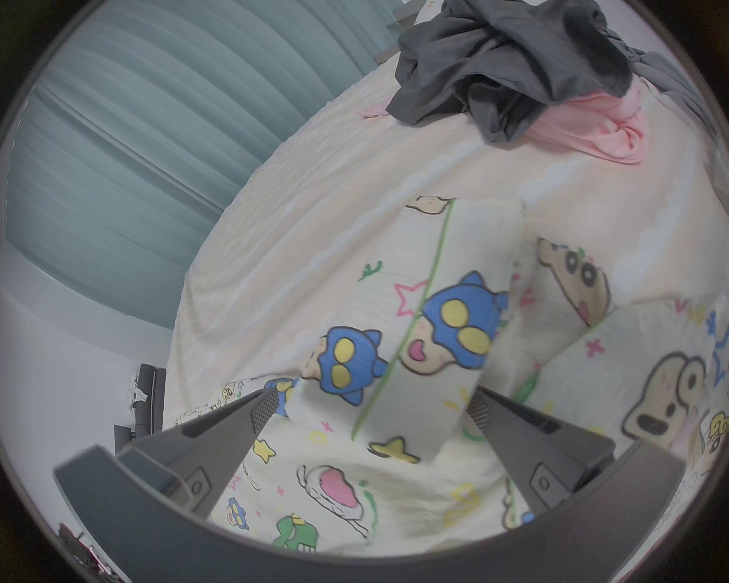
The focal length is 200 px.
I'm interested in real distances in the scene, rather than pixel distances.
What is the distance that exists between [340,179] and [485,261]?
0.703 feet

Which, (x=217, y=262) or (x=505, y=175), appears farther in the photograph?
(x=217, y=262)

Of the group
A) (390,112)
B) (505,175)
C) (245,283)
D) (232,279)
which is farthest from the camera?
(232,279)

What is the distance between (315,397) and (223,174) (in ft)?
4.540

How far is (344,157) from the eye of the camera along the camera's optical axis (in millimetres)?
255

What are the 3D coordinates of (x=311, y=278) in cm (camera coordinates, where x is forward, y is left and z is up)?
(18.2, 5.0, 1.3)

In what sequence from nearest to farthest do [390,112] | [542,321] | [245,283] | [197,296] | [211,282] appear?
[542,321] < [390,112] < [245,283] < [211,282] < [197,296]

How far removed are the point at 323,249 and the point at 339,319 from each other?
0.314ft

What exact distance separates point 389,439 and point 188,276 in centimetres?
124.2

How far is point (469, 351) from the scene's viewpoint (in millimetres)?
76

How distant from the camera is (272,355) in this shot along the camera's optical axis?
0.156 meters

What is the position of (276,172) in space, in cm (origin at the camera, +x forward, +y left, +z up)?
(47.3, 24.8, 33.5)

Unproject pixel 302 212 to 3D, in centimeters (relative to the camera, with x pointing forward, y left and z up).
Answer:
(25.0, 8.4, 10.8)

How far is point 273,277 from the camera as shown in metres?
0.229

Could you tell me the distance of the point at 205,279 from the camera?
1.636 ft

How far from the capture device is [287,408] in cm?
11.1

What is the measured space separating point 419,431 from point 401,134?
28.3 centimetres

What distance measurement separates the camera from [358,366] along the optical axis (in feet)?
0.325

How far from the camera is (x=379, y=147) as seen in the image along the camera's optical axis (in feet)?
0.692

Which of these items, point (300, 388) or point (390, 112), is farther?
point (390, 112)

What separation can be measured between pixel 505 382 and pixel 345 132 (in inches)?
16.56

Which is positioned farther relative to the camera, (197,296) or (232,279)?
(197,296)

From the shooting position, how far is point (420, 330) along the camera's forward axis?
0.091 meters
